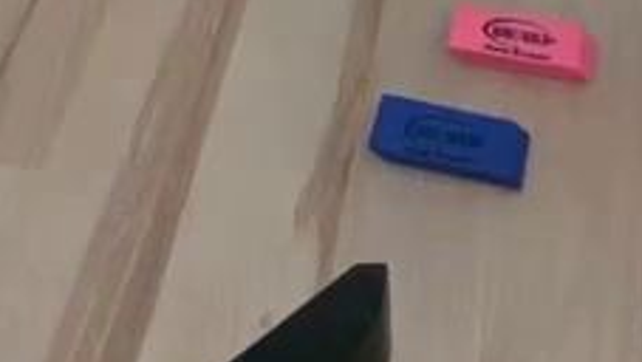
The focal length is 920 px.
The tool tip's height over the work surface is 149 mm.
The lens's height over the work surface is 251 mm.
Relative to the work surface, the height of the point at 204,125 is 0 mm.
